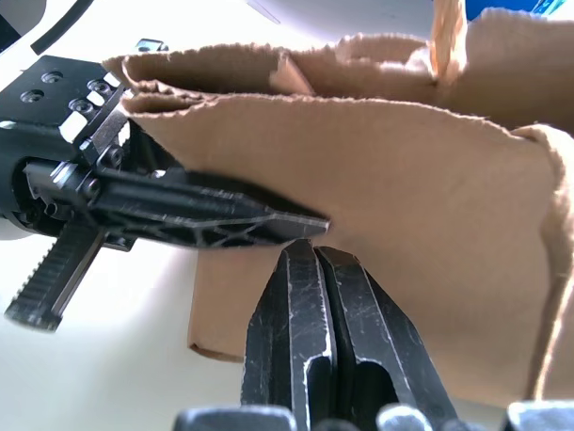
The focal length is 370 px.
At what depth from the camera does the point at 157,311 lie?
0.17 metres

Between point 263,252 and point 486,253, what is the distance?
60mm

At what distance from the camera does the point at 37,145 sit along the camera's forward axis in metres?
0.10

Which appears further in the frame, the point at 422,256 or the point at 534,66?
the point at 422,256

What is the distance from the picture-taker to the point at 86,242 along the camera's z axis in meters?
0.11

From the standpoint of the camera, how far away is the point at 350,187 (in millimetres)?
89

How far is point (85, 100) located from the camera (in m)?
0.10

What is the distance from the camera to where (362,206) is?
0.09 meters

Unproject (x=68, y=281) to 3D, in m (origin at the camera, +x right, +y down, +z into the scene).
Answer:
(-0.063, 0.019, 0.105)

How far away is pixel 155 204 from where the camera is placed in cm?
10.3

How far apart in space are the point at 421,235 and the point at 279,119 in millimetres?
45

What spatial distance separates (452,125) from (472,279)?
1.89 inches

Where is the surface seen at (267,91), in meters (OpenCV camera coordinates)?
(-0.005, -0.031, 0.092)

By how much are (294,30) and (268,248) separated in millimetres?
221

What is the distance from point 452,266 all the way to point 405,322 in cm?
3.9

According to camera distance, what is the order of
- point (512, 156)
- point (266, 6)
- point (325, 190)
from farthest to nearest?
point (266, 6) > point (325, 190) > point (512, 156)

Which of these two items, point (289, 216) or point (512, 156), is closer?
point (512, 156)

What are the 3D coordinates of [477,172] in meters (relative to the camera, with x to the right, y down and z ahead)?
(0.038, -0.008, 0.073)

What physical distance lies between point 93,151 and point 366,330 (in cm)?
8.8

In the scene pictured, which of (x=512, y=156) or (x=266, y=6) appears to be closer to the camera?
(x=512, y=156)

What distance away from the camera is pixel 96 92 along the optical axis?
4.18 inches

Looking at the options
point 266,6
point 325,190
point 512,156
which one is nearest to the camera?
point 512,156

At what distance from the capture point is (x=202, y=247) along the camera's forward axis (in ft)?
0.37
